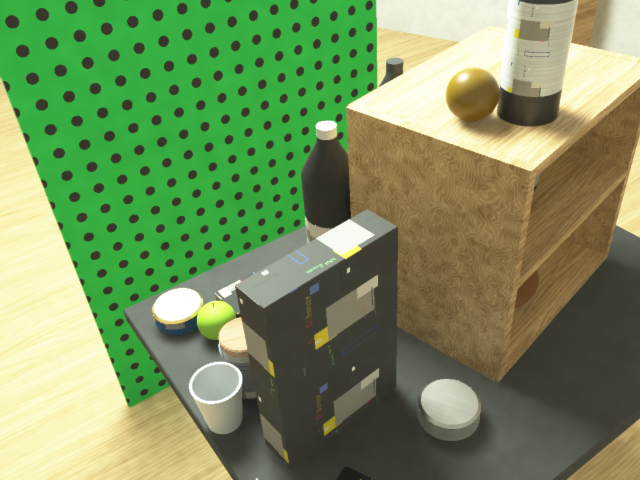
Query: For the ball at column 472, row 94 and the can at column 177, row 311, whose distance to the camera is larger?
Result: The can.
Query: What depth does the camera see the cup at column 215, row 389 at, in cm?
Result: About 92.3 cm.
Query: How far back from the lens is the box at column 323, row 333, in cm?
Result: About 76.8 cm.
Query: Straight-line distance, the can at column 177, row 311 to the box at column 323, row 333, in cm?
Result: About 37.7 cm.
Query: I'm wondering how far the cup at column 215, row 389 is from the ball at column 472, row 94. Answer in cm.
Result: About 53.1 cm.
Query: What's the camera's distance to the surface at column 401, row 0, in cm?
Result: About 368.8 cm.
